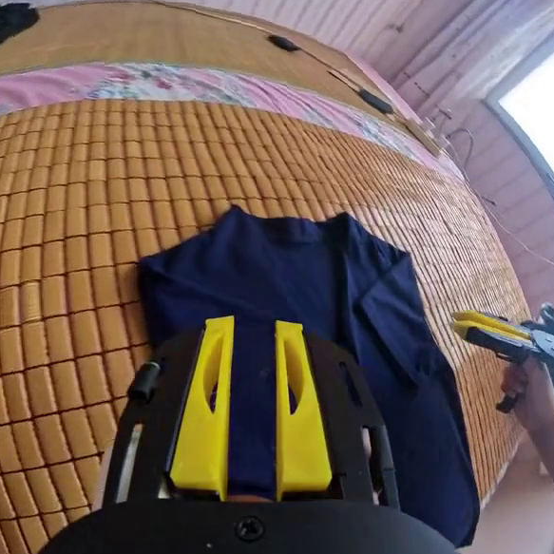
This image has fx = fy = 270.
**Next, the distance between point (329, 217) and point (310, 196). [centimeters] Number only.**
5

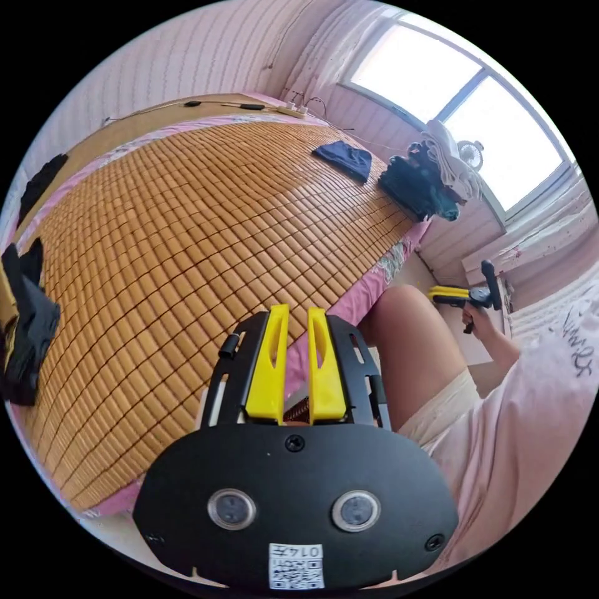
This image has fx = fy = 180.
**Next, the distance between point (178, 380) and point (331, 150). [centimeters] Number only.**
92

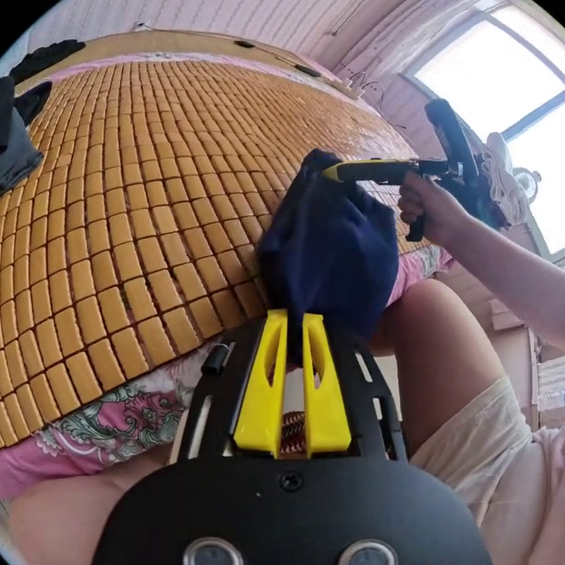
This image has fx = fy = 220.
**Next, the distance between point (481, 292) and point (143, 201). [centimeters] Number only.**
217

